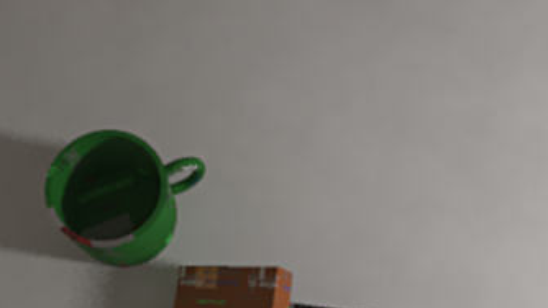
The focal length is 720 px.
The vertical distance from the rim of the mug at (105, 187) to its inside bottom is 0.081 meters.
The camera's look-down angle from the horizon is 70 degrees.
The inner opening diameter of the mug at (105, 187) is 0.081 meters.
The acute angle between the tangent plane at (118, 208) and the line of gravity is 90 degrees.
